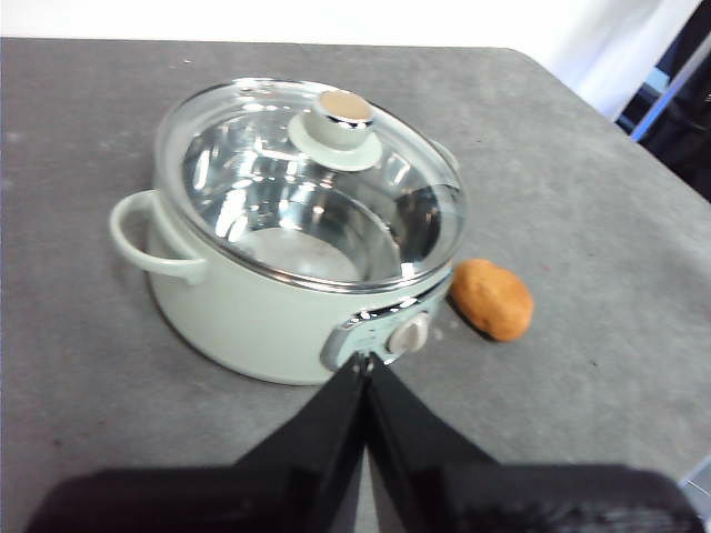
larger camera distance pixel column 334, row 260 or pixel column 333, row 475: pixel column 334, row 260
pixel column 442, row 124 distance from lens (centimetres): 79.2
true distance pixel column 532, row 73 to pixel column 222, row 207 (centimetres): 85.6
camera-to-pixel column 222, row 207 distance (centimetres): 43.8
